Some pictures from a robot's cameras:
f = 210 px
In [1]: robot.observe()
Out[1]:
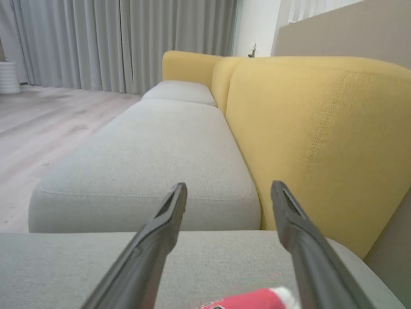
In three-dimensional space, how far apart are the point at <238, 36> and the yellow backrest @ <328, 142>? around 2740 mm
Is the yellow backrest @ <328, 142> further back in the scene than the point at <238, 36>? no
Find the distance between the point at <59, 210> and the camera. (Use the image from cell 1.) around 489 mm
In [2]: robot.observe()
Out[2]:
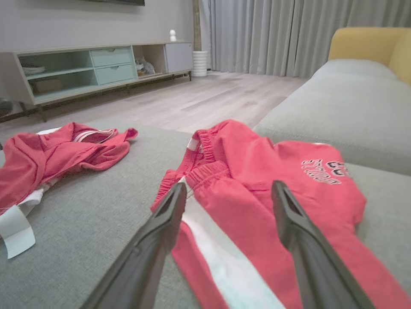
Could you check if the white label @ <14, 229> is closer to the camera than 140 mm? no
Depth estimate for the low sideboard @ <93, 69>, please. around 1938 mm
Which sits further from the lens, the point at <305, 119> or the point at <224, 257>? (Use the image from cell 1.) the point at <305, 119>
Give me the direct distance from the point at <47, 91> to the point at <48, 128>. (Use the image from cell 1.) around 1552 mm
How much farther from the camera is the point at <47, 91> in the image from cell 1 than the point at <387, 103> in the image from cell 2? 2272 mm
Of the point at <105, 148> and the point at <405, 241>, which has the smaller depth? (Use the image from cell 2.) the point at <405, 241>
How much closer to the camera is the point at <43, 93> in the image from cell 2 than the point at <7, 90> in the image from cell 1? 699 mm
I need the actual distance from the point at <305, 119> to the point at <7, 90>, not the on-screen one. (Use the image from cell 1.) around 3250 mm
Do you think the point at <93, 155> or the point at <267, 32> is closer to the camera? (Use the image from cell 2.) the point at <93, 155>
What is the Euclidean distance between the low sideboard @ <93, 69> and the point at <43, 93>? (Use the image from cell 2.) around 437 mm
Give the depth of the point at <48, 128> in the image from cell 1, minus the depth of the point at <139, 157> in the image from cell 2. 1375 mm
